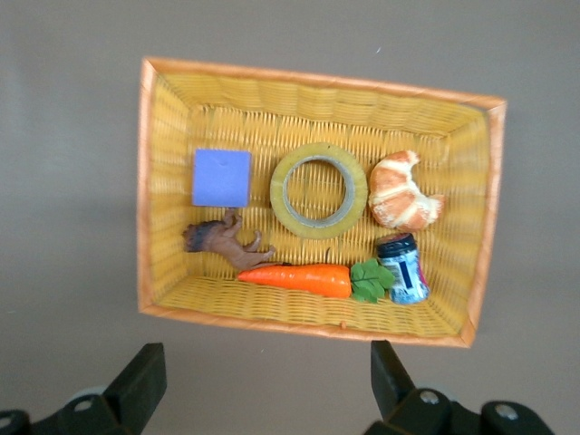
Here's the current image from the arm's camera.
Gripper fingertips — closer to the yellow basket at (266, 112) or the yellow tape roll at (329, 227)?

The yellow tape roll — that one's closer.

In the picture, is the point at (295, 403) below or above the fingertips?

The point at (295, 403) appears below the fingertips in the picture.

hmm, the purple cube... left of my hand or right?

I'd say left.

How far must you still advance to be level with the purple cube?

22.9 centimeters from the fingertips.

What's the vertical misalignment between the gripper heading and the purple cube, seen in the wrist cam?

It's 8.7 centimeters up.

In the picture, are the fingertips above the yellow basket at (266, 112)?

No.

